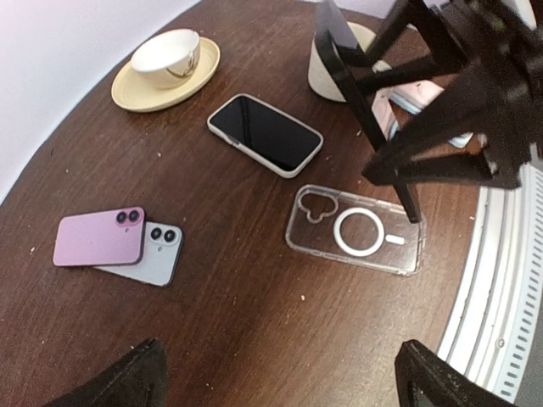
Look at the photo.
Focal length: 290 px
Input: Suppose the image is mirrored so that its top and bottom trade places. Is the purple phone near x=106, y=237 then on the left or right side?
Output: Left.
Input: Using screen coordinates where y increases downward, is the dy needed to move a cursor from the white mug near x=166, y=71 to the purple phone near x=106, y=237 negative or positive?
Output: Positive.
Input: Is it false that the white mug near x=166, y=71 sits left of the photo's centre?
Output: No.
